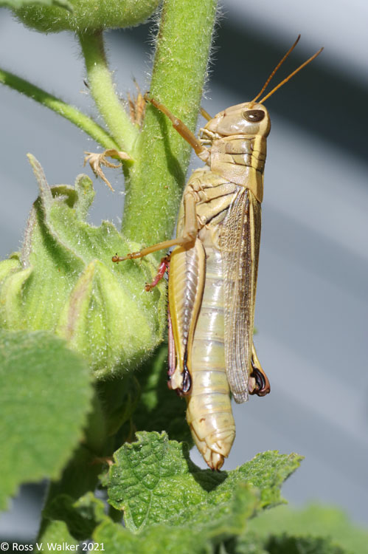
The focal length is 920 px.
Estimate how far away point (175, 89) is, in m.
0.095
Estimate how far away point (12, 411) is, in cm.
7.1
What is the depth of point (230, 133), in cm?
12.1
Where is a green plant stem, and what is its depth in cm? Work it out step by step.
Position in the image: (107, 91)
Edges: (85, 34), (129, 152)
Size in pixels = √((129 − 85)² + (152 − 34)²) = 126 px
Real size ≈ 1.3 cm
Distance = focal length × real size / size in pixels = 920 × 1.3 / 126 = 9.5 cm
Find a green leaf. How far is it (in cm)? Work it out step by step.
Position in the image: (189, 487)
Edges: (110, 482), (278, 490)
Size in pixels = √((278 − 110)² + (490 − 482)²) = 168 px
Real size ≈ 1.7 cm
Distance = focal length × real size / size in pixels = 920 × 1.7 / 168 = 9.3 cm
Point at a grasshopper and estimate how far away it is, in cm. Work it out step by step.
Position in the image: (216, 272)
Edges: (210, 467), (299, 38)
Size in pixels = √((299 − 210)² + (467 − 38)²) = 438 px
Real size ≈ 5.3 cm
Distance = focal length × real size / size in pixels = 920 × 5.3 / 438 = 11.1 cm
